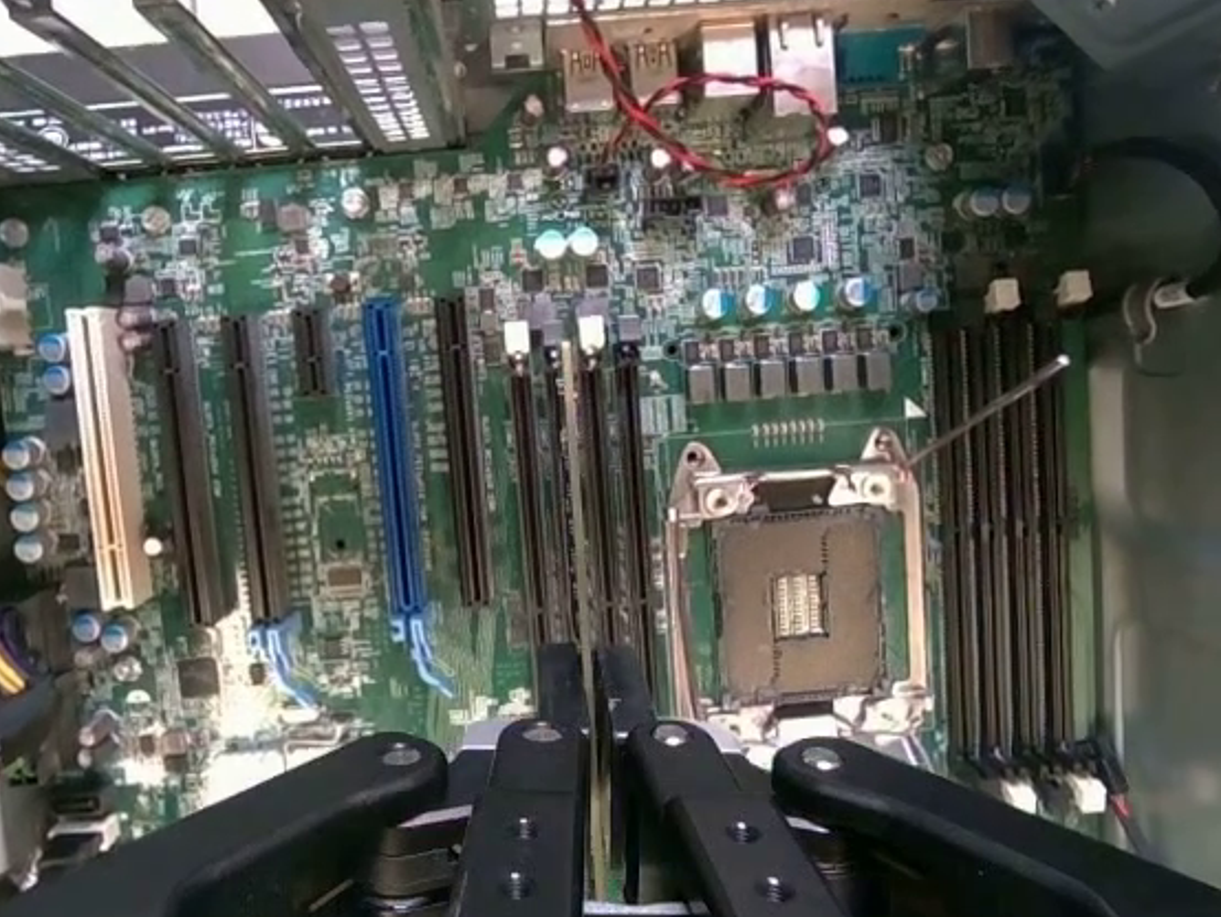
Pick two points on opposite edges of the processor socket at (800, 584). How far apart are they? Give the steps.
Physical size ≈ 7.8 cm
Opposite edges: (666, 592), (921, 578)
Size in pixels = √((921 − 666)² + (592 − 578)²) = 255 px
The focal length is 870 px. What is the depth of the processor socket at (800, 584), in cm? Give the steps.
Distance = focal length × physical size / size in pixels = 870 × 7.8 / 255 = 26.6 cm
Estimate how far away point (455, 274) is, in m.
0.256
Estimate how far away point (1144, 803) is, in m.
0.251
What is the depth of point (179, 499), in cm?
25.0
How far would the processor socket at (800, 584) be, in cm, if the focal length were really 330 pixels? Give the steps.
Distance = focal length × physical size / size in pixels = 330 × 7.8 / 255 = 10.1 cm
